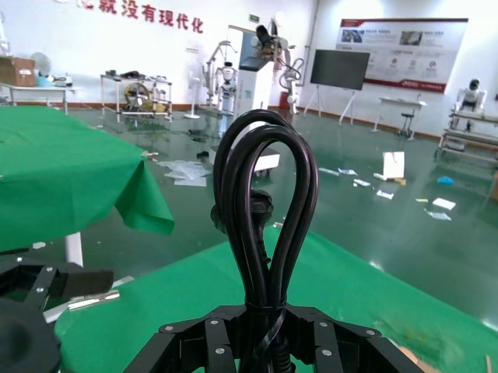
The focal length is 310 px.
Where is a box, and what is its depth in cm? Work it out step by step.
Position in the image: (16, 70)
Endpoints: (17, 57), (17, 85)
Size in pixels = 85 - 57 = 28 px
Real size ≈ 32.1 cm
Depth = focal length × real size / size in pixels = 310 × 32.1 / 28 = 355.4 cm
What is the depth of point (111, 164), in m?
1.089
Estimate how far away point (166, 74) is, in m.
5.939
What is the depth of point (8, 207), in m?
0.894
